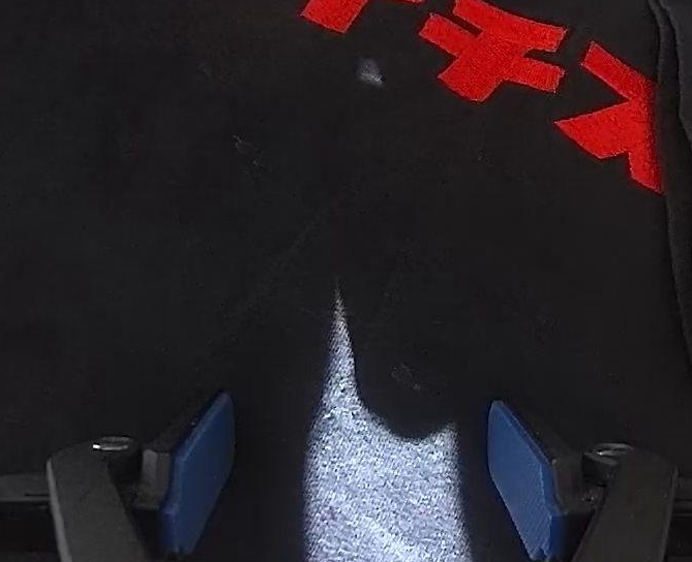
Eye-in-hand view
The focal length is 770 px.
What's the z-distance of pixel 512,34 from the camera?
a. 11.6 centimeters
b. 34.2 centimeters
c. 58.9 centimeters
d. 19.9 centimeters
d
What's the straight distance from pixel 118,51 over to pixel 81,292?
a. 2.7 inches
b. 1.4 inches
a
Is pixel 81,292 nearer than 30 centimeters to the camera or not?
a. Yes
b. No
a
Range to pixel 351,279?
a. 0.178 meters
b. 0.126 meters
a
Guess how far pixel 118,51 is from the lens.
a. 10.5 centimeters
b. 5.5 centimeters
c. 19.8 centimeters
c
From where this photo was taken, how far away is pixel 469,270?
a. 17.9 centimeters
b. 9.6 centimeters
a
